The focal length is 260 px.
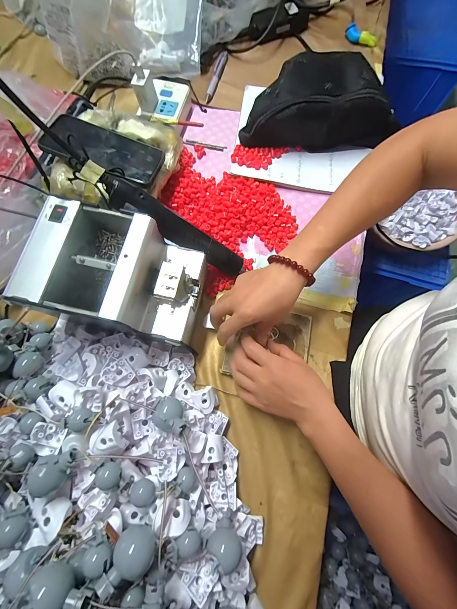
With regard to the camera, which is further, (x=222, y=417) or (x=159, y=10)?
(x=159, y=10)

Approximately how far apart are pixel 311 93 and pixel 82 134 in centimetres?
37.4

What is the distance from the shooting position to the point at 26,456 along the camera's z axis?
28.5cm

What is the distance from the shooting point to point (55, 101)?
478 mm

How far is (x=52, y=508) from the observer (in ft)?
0.902

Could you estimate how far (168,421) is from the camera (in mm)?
292

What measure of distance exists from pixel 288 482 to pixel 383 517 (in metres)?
0.134

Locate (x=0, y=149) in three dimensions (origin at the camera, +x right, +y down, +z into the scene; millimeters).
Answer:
(-373, -254, 431)

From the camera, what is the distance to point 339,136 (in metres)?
0.477

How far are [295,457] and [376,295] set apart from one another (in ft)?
2.318

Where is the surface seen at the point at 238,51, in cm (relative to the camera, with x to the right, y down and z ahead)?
(2.1, -56.8, 59.1)

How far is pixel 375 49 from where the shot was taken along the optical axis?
0.595 m

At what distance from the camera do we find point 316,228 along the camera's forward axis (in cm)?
29.8

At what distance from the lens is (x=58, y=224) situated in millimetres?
294

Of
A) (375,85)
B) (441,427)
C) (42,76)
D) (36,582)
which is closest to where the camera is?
(441,427)

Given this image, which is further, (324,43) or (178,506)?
(324,43)

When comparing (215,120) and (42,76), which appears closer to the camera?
(215,120)

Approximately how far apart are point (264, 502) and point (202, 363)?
203 millimetres

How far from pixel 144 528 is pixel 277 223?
1.433ft

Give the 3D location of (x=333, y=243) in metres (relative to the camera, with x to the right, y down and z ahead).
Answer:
(0.117, -0.068, 0.294)

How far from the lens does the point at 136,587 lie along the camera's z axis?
25.1cm

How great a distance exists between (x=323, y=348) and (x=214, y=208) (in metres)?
0.288

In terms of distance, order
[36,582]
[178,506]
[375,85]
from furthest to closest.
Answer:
[375,85], [178,506], [36,582]
